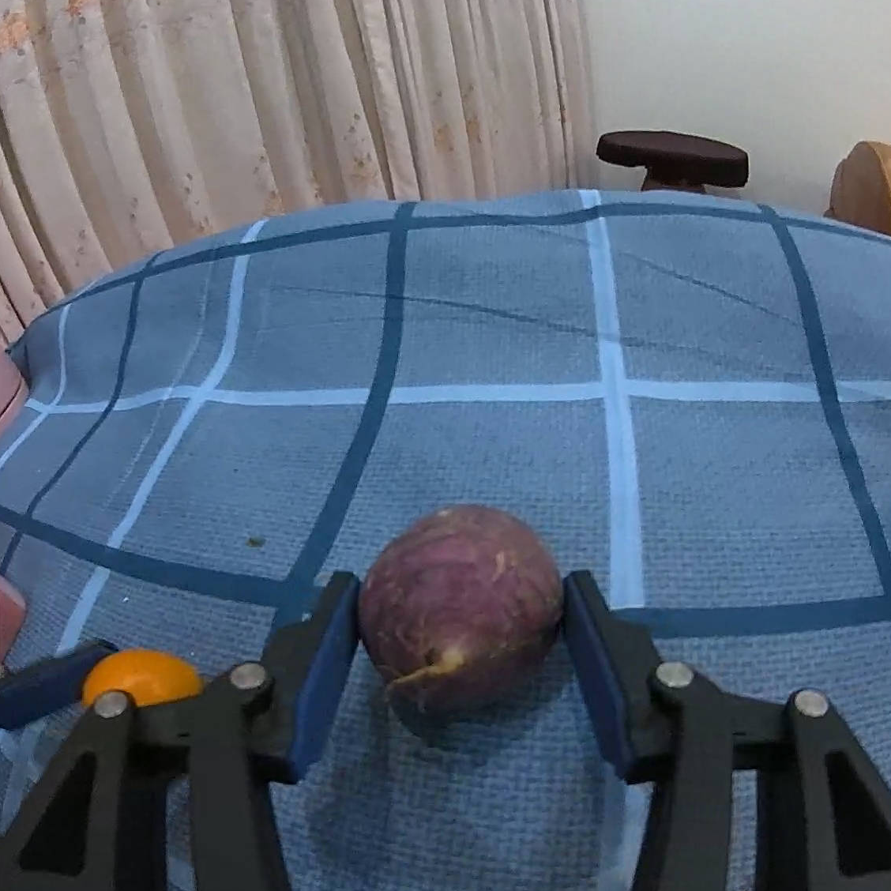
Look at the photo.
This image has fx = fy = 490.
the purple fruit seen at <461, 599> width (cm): 4.6
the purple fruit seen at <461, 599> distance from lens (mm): 94
